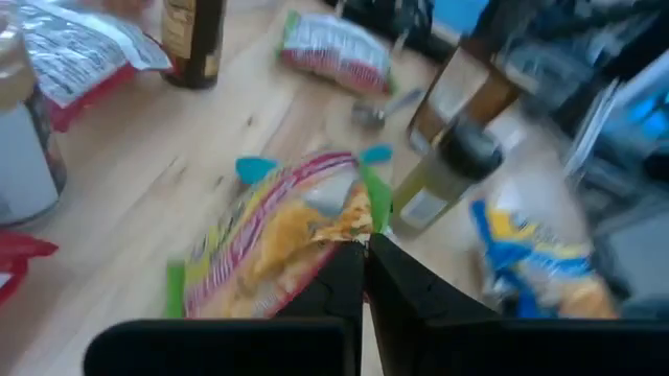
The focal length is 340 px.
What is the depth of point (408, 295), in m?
0.067
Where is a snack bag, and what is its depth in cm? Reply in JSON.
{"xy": [330, 48], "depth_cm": 37.5}
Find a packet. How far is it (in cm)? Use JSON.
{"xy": [89, 50], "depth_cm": 21.1}
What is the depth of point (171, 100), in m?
0.290
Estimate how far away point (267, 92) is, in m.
0.346
